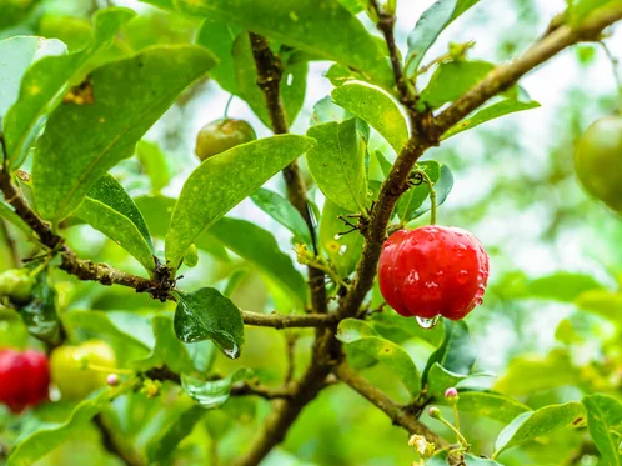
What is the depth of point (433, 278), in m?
0.531
